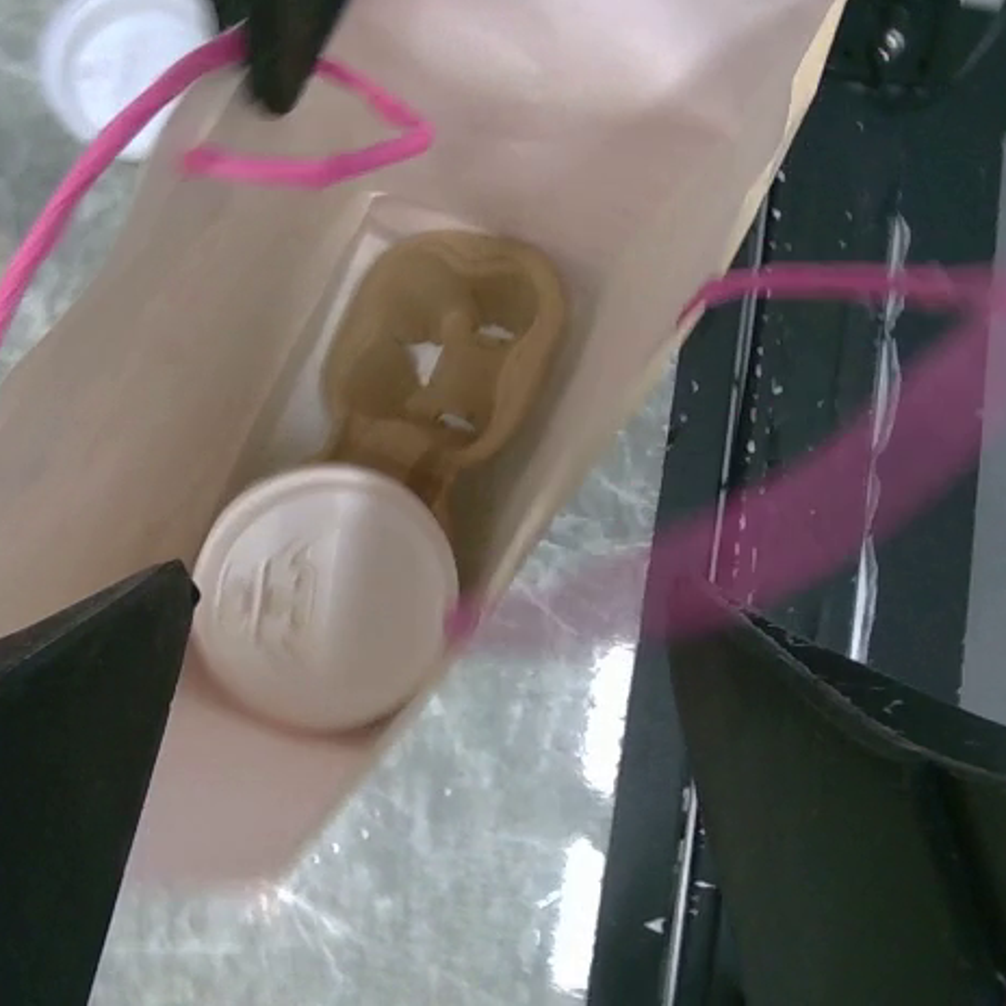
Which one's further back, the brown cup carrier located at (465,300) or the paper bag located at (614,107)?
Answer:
the brown cup carrier
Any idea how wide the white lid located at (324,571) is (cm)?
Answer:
approximately 8cm
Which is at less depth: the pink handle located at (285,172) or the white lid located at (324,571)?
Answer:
the pink handle
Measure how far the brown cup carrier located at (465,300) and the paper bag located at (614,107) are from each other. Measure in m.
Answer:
approximately 0.18m
